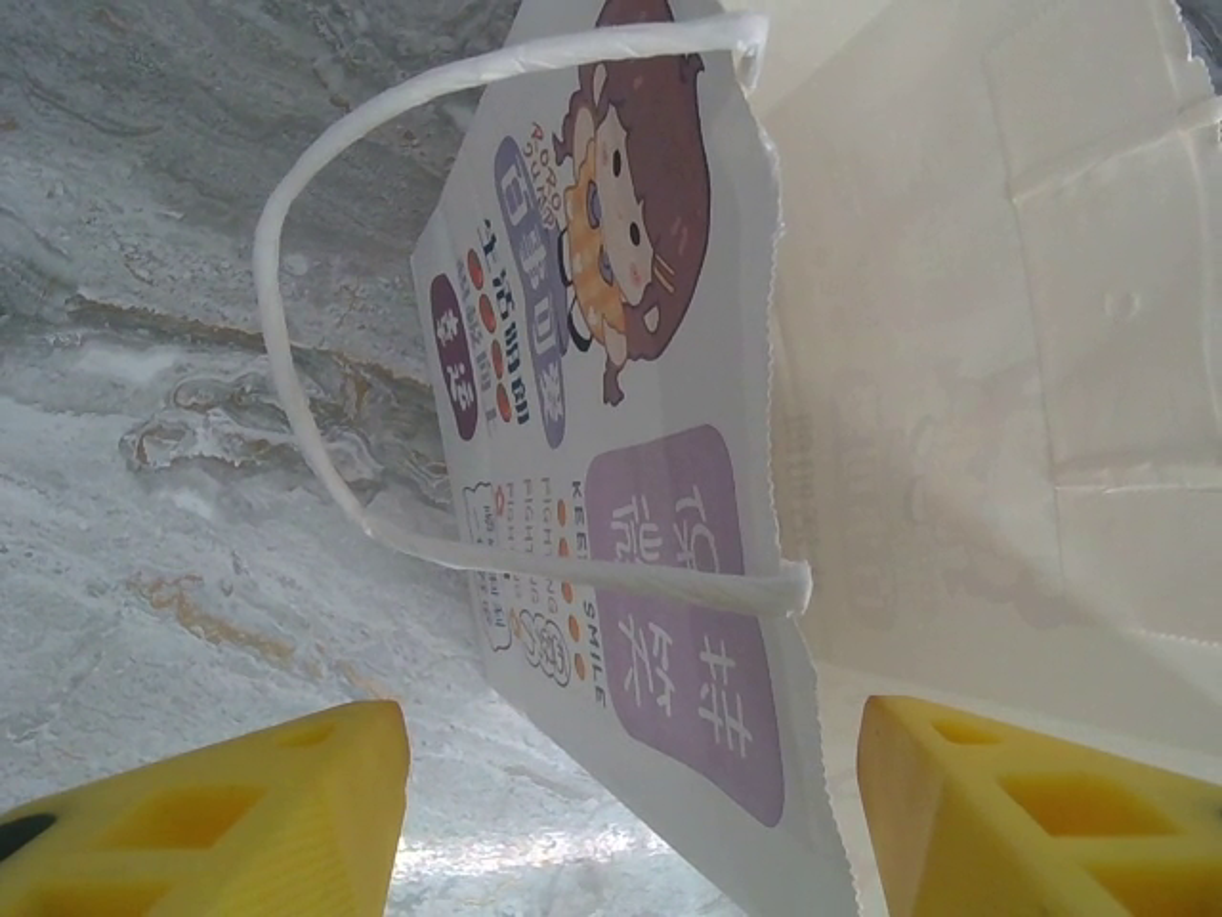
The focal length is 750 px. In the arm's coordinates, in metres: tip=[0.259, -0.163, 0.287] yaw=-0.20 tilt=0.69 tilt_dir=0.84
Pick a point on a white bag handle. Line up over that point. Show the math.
White bag handle: pixel (766, 597)
Going straight down, the gripper lands at: (402, 612)
Offset right in the picture ≈ 0.017 m
Offset up in the picture ≈ 0.018 m
Picture right, in the arm's axes = (cos(yaw), sin(yaw)) = (cos(-0.20), sin(-0.20)) = (0.980, -0.199)
Picture up, in the arm's axes = (-sin(yaw), cos(yaw)) = (0.199, 0.980)
Move = offset right × picture right + offset up × picture up = 0.017 × (0.980, -0.199) + 0.018 × (0.199, 0.980) = (0.020, 0.014) m
Target = tip + move = (0.259, -0.163) + (0.020, 0.014) = (0.279, -0.149) m
Distance to move = √(0.020² + 0.014²) = 0.024 m
Lined up already (within 0.02 m)? 0.024 ≥ 0.02, so no
